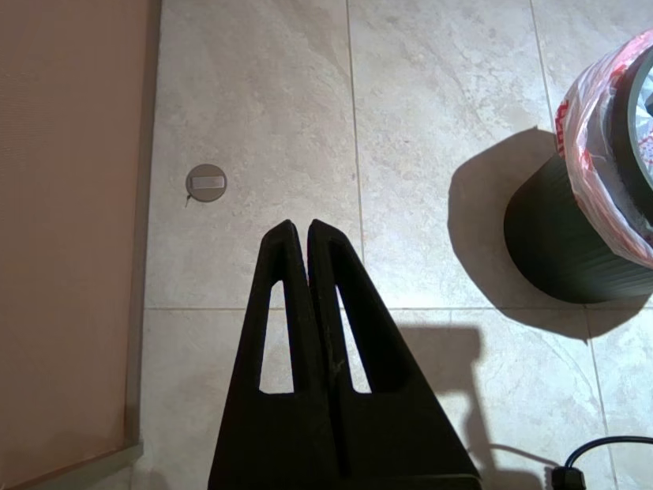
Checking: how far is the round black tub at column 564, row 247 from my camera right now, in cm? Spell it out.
sixty-five centimetres

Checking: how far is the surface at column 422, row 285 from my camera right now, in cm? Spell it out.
seventy-three centimetres

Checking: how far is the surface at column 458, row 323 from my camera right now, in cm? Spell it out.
seventy-two centimetres

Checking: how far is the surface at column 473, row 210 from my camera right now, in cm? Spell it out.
seventy-seven centimetres

